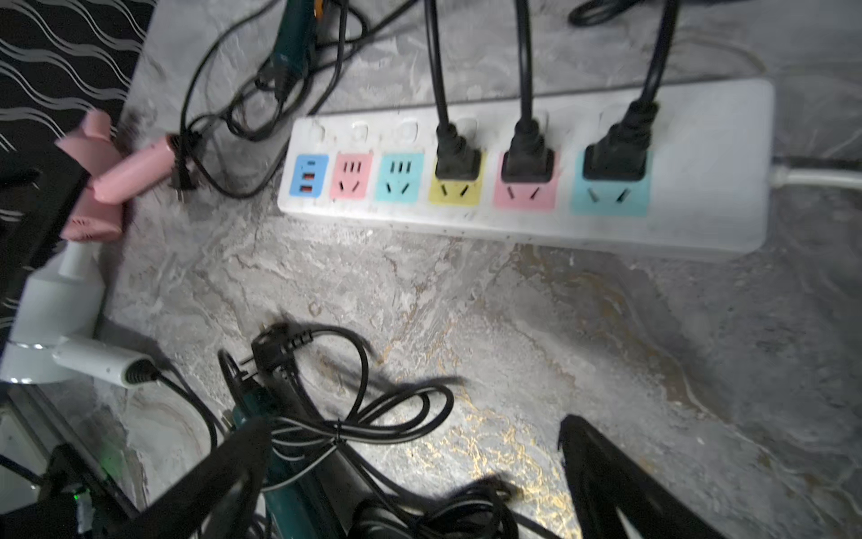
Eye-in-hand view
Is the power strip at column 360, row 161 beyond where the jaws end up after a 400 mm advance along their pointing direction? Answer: no
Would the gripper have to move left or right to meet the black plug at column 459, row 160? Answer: right
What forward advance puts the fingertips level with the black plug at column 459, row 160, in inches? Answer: 5 in
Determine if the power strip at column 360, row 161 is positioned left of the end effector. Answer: yes
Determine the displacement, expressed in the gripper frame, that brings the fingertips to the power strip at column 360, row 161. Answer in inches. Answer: 2 in to the left, 2 in up and 7 in forward
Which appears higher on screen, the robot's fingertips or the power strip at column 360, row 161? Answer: the power strip at column 360, row 161
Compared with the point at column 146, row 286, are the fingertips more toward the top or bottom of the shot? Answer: bottom
